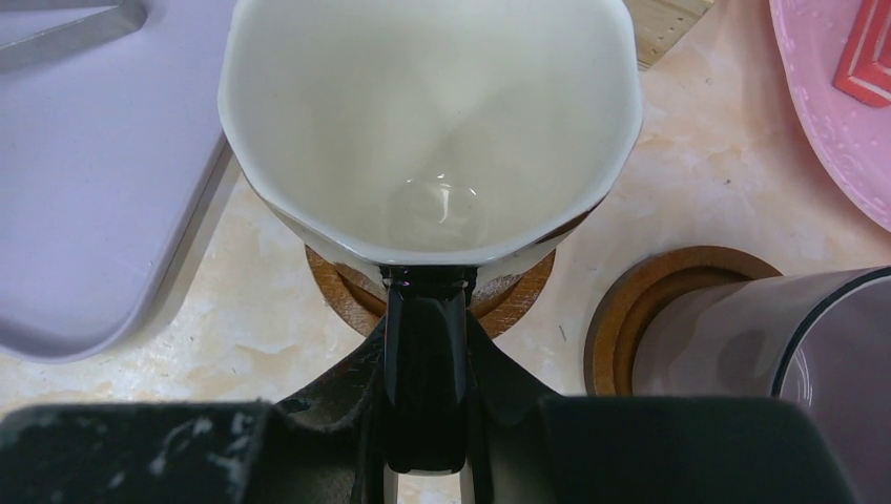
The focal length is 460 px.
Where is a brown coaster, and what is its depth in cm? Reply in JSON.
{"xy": [691, 268], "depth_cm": 20.4}
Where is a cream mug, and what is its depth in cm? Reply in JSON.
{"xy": [431, 120], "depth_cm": 15.5}
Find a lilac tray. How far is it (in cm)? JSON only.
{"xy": [112, 131], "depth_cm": 19.9}
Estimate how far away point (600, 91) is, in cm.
11.2
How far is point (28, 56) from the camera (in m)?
0.200
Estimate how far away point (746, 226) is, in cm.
21.7
